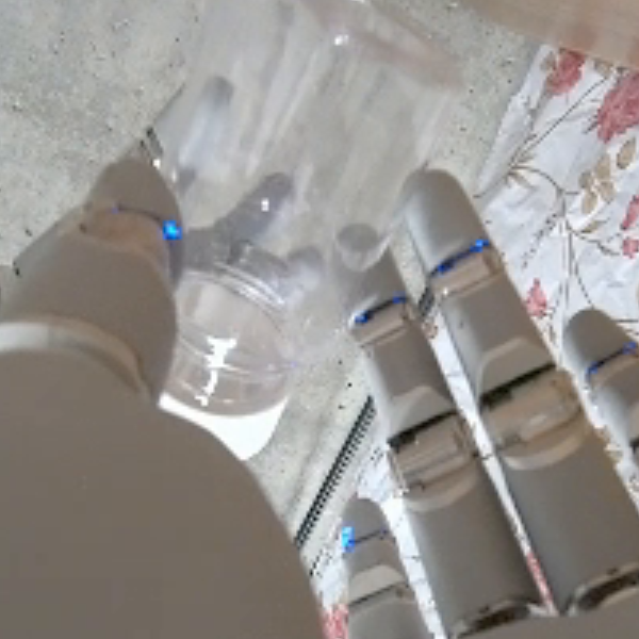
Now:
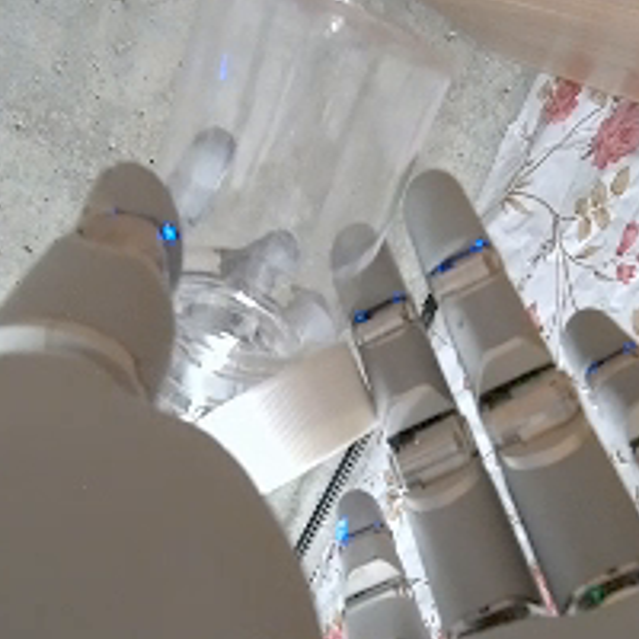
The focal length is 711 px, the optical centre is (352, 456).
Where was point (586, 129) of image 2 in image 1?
[591, 101]
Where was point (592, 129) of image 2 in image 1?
[597, 101]
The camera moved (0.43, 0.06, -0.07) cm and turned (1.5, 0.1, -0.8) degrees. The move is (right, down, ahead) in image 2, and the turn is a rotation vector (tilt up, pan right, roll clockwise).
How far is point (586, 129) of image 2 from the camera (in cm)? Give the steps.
Match in image 1: (591, 101)
Lens distortion: small, but non-square pixels can throw off triangulation
Estimated depth ≈ 70.7 cm
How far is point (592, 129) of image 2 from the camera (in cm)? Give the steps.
Match in image 1: (597, 101)
Lens distortion: small, but non-square pixels can throw off triangulation
Estimated depth ≈ 70.1 cm
